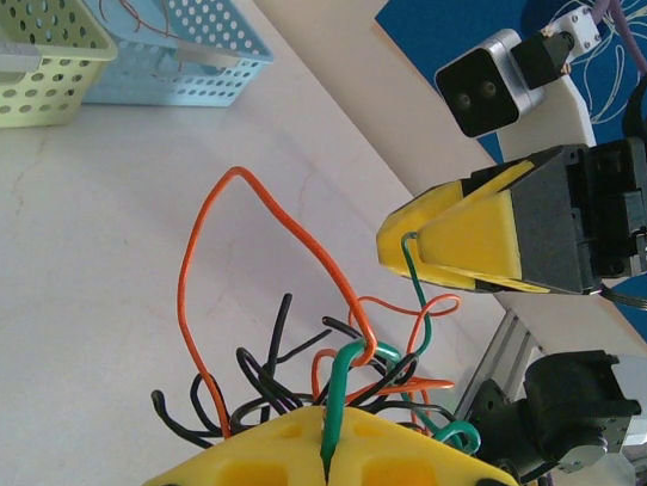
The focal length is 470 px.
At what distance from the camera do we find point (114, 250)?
1.121 feet

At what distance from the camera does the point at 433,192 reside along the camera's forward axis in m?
0.242

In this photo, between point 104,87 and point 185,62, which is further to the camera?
point 185,62

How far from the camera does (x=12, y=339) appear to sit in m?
0.263

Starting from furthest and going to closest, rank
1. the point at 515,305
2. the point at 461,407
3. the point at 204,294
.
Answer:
the point at 515,305, the point at 461,407, the point at 204,294

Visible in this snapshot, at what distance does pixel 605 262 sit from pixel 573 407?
23.4 centimetres

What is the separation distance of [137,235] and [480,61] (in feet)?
0.890

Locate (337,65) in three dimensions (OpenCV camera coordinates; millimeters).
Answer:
(23, -300, 801)

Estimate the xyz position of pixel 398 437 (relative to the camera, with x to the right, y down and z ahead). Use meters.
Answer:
(0.012, 0.032, 0.076)

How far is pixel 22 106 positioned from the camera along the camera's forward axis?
33.1 centimetres

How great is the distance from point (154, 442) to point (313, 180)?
374 mm

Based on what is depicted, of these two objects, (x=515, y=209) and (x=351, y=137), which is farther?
(x=351, y=137)

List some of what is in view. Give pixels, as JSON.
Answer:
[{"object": "green cable", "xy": [338, 386]}, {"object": "cables", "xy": [271, 386]}]

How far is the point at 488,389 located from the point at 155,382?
0.395 meters

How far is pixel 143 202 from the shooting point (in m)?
0.387

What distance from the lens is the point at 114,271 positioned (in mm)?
331

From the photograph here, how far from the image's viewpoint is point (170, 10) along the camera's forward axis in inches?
22.62

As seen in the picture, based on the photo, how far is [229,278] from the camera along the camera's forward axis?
398 mm
